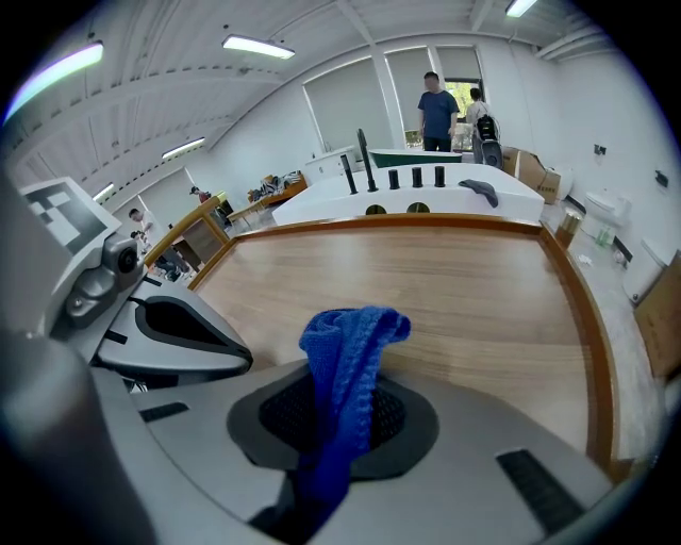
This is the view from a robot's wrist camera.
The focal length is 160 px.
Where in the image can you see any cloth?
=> (351, 346)
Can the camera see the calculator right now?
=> No
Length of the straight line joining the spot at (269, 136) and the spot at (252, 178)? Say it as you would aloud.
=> One hundred thirty-seven centimetres
